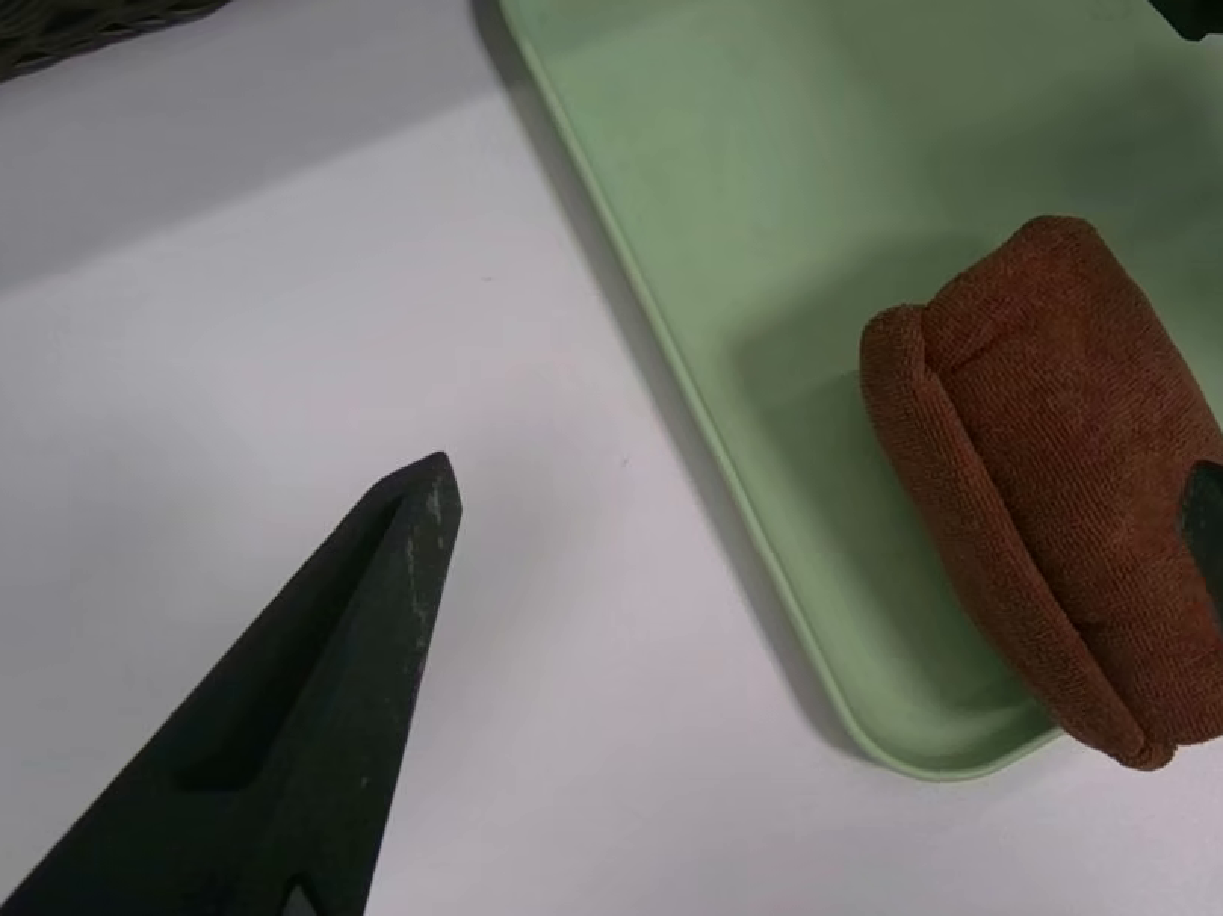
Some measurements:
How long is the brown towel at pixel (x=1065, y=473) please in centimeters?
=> 12.0 cm
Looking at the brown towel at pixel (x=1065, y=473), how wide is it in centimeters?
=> 7.3 cm
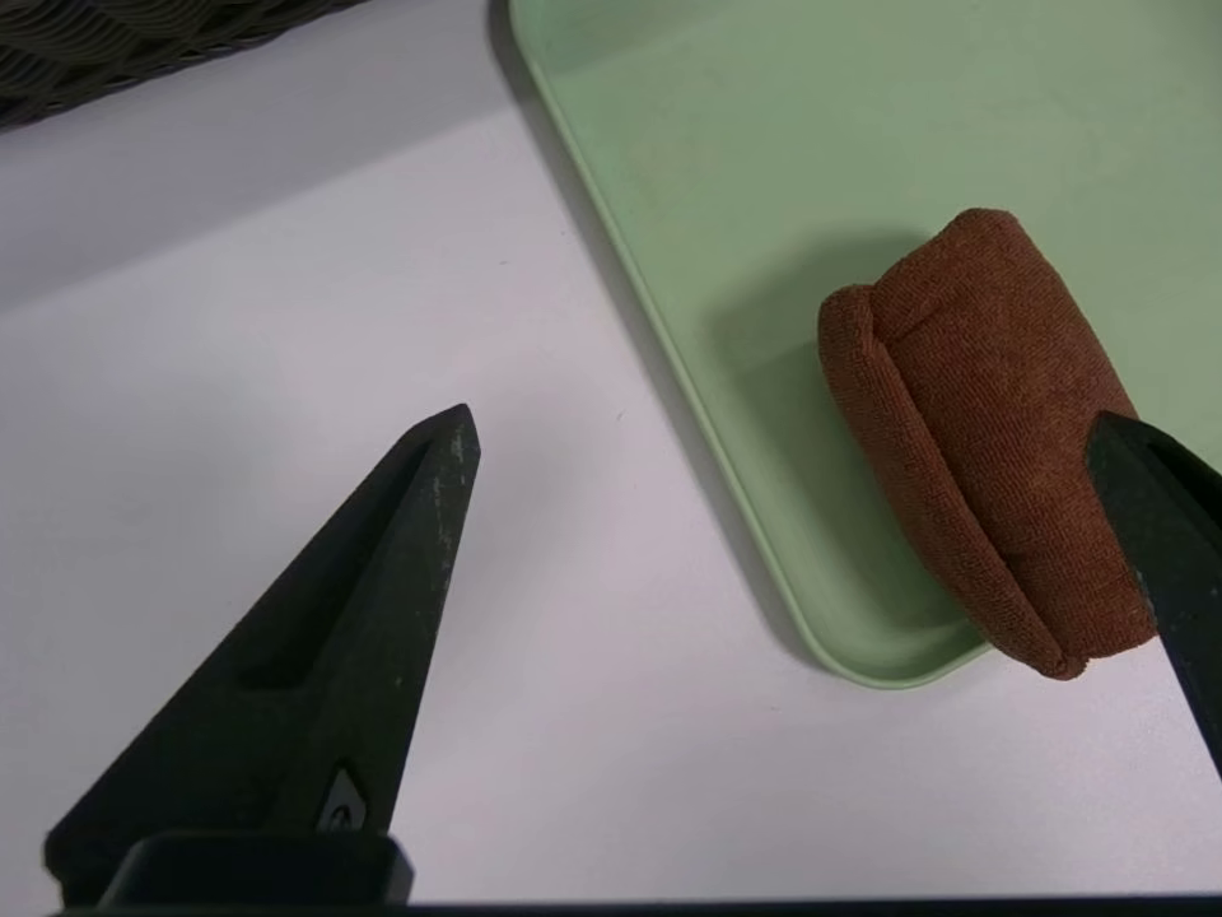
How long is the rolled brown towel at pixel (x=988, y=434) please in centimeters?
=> 12.0 cm
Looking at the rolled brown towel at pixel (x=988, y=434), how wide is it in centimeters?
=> 7.2 cm
